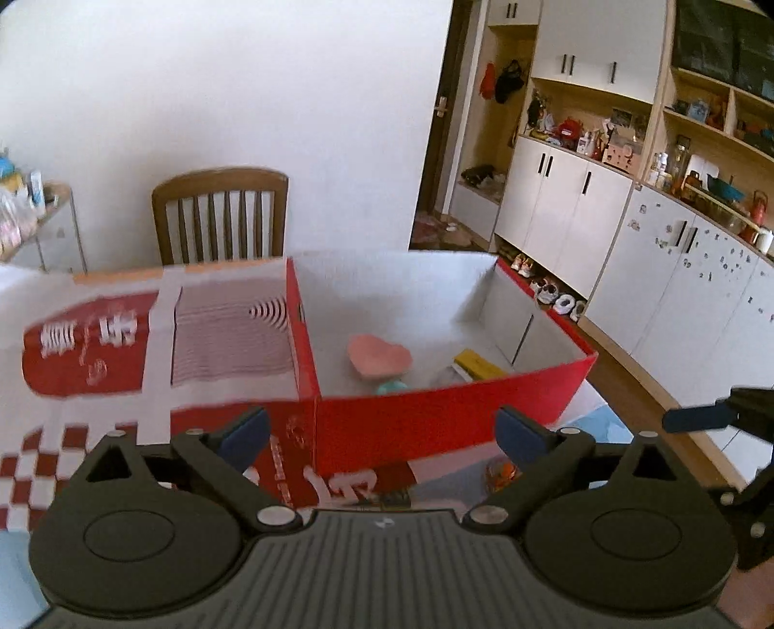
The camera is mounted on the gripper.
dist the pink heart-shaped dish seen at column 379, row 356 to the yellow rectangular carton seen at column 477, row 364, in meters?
0.111 metres
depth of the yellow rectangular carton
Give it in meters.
0.397 metres
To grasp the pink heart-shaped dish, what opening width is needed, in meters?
0.071 metres
